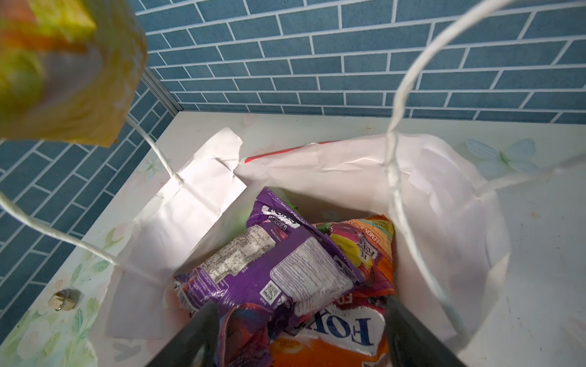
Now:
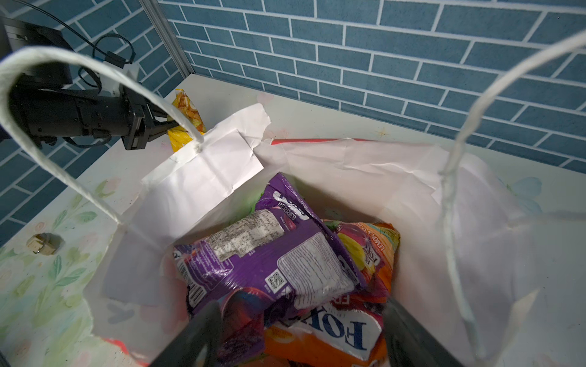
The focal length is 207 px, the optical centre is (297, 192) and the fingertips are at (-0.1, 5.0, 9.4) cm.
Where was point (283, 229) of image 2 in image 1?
[275, 241]
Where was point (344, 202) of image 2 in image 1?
[335, 203]
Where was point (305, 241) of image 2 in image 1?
[297, 248]
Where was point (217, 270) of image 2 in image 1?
[213, 292]
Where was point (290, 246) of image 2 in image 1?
[282, 255]
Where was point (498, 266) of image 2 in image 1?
[474, 238]
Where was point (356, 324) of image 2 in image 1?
[361, 321]
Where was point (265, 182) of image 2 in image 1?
[253, 198]
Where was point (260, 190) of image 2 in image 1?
[250, 208]
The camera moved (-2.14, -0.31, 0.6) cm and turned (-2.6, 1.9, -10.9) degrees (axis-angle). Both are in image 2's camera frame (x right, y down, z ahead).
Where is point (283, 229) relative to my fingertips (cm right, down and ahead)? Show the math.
Same point in image 1: (275, 241)
Lens distortion: small
Without the rotation = (275, 241) rotated by (2.6, -1.9, 10.9) degrees = (260, 226)
Shift in x = 260 - 283 = -23 px
Pixels from centre = 260 - 297 = -37 px
Depth = (focal length · move right - pixels from centre · move ahead) / shift = (207 · (-2.14) - (-37) · 0.6) / (-23) = (-442.98 - (-22.2)) / (-23) = -420.78 / (-23) = 18.3 cm
Right of the camera ≈ -1.3 cm
Down from the camera ≈ 3.1 cm
Offset = (right, down, depth) - fingertips = (-1.3, 3.1, 18.3) - (-0.1, 5.0, 9.4) = (-1.2, -1.9, 8.9) cm
Between the fingers? no
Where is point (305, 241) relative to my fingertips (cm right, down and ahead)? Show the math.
Same point in image 1: (297, 248)
Lens distortion: small
Without the rotation = (297, 248) rotated by (2.6, -1.9, 10.9) degrees = (281, 237)
Shift in x = 281 - 305 = -24 px
Pixels from centre = 281 - 297 = -16 px
Depth = (focal length · move right - pixels from centre · move ahead) / shift = (207 · (-2.14) - (-16) · 0.6) / (-24) = (-442.98 - (-9.6)) / (-24) = -433.38 / (-24) = 18.1 cm
Right of the camera ≈ 0.7 cm
Down from the camera ≈ 4.0 cm
Offset = (right, down, depth) - fingertips = (0.7, 4.0, 18.1) - (-0.1, 5.0, 9.4) = (0.8, -1.0, 8.7) cm
Between the fingers? no
